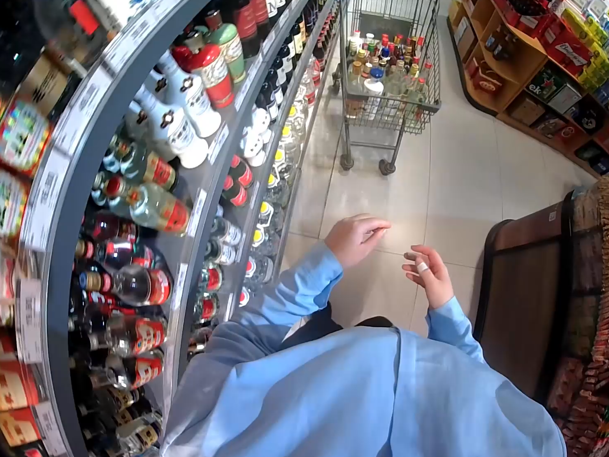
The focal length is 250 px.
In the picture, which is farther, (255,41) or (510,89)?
(510,89)

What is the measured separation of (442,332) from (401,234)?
3.299 ft

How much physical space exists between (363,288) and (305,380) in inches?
45.19

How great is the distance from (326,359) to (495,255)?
1.342m

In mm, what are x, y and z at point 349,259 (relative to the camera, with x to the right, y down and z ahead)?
(70, 48, 386)

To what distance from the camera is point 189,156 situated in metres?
0.543

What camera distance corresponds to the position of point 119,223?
450mm

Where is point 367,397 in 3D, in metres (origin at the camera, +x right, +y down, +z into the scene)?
(0.057, 0.161, 0.196)

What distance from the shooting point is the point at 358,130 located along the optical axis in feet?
4.742

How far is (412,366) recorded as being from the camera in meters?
0.233

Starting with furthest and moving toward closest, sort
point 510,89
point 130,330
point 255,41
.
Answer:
point 510,89
point 255,41
point 130,330

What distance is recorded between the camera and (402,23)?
0.852 metres

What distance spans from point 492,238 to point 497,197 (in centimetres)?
29.3

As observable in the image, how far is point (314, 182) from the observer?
140.9 centimetres

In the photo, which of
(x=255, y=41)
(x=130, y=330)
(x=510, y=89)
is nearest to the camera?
(x=130, y=330)

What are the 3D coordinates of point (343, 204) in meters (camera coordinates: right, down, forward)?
(0.218, -0.130, 1.391)

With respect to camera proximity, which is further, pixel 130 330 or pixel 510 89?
pixel 510 89

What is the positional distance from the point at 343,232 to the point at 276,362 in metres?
0.223

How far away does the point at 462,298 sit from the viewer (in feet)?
3.913

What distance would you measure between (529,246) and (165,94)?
146.2cm

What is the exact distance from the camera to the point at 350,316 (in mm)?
1258

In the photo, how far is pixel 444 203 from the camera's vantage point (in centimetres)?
132.1
